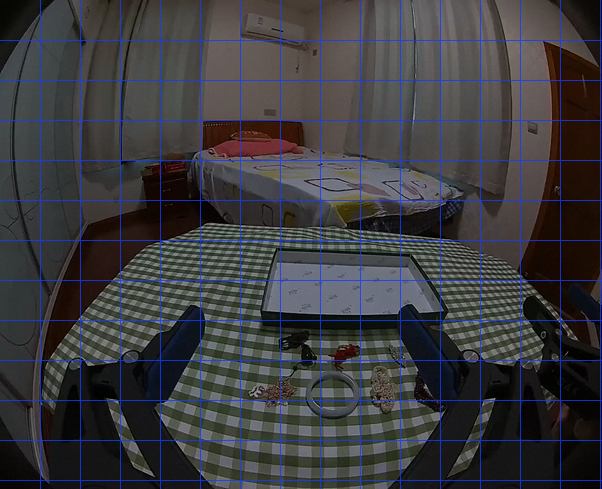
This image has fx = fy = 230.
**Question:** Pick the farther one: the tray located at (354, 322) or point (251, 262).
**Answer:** Point (251, 262)

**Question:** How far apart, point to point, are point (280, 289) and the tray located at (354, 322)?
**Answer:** 164 millimetres

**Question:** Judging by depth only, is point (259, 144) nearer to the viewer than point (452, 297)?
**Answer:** No

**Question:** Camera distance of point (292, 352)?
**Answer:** 317 millimetres

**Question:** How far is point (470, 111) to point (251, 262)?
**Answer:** 1869 millimetres

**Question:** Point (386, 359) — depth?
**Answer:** 302 millimetres

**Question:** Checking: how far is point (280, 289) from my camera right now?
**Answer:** 451 millimetres

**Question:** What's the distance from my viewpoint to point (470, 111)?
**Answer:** 1195 millimetres

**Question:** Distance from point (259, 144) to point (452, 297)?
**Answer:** 2230 millimetres

